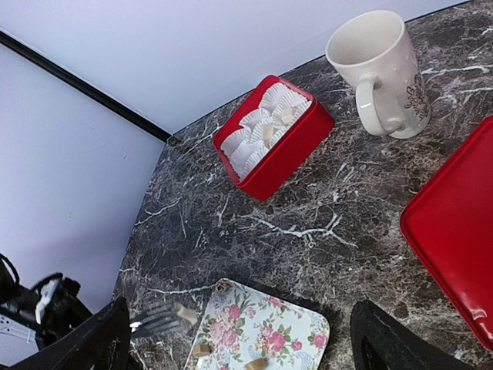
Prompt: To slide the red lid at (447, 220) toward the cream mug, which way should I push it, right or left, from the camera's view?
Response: left

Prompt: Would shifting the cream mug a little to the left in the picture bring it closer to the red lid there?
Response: no

